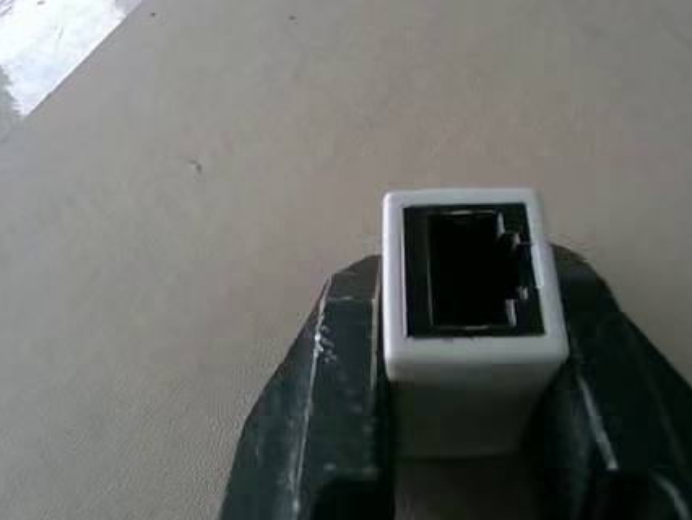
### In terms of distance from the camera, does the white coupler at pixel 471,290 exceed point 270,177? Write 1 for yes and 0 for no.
0

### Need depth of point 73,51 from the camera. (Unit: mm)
Roughly 157 millimetres

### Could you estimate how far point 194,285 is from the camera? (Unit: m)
Roughly 0.109 metres

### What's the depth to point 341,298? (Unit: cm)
Roughly 7.5 centimetres

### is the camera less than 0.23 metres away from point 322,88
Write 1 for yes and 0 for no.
1

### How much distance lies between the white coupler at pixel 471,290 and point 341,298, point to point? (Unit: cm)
Roughly 1.9 centimetres

